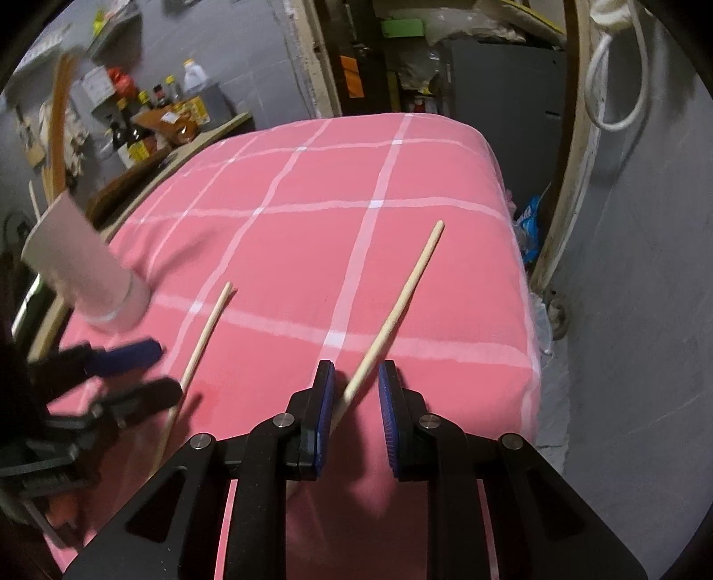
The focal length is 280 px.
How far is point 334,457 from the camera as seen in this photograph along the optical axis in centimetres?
10.3

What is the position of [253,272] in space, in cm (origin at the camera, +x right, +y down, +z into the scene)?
(-7.0, -1.8, 18.1)

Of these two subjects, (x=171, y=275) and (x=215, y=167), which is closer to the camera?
(x=171, y=275)

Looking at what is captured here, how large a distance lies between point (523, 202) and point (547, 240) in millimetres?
320

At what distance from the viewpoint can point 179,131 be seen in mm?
574

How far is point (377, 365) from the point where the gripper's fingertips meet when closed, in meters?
0.011

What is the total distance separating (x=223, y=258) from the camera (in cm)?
20.0

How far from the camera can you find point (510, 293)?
0.442 feet

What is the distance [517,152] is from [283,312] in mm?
1135

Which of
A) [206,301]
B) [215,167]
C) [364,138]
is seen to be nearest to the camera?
[206,301]

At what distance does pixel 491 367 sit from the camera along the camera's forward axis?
113 mm

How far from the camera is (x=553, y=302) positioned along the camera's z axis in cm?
84.5

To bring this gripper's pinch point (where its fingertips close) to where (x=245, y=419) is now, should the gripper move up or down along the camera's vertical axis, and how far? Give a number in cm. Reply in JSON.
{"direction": "down", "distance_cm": 2.4}

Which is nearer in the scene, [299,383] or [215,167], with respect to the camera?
[299,383]

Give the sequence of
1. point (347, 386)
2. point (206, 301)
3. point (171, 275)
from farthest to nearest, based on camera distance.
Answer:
point (171, 275), point (206, 301), point (347, 386)

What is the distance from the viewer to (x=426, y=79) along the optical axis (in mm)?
1321

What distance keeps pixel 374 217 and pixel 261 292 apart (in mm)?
91

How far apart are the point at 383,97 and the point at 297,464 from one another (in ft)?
5.264

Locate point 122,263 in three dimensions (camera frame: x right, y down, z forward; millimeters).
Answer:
(-284, -42, 246)

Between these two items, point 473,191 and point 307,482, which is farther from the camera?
point 473,191

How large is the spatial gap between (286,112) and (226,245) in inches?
25.85

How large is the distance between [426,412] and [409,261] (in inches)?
3.66

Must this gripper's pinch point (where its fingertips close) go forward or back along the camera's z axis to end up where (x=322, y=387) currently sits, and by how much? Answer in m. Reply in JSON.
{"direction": "back", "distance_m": 0.029}

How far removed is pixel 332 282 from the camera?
0.529ft

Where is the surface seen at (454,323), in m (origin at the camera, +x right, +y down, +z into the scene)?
(0.050, 0.013, 0.131)

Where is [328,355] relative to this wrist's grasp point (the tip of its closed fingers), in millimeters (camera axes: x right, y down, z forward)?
(-14, -8, 6)

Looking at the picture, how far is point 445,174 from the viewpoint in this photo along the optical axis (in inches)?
7.80
